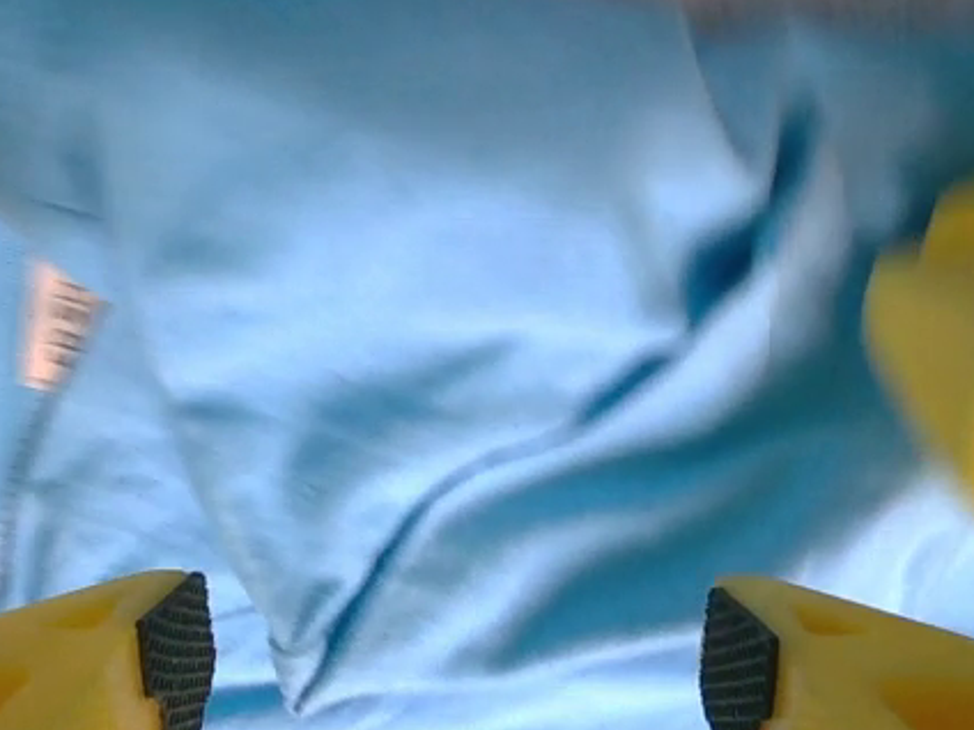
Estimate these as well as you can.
Aligning the claw with the rumpled blue cloth located at x=393, y=267 in the end effector's frame takes 9 millimeters to the left and 15 millimeters up.
The rumpled blue cloth located at x=393, y=267 lies ahead of the gripper tips, along the gripper axis, by 53 millimeters.
Depth-wise, along the approach, the small white label located at x=60, y=327 lies in front of the fingers by 64 millimeters.
To grasp the small white label located at x=60, y=327, the jaws have to slide left.
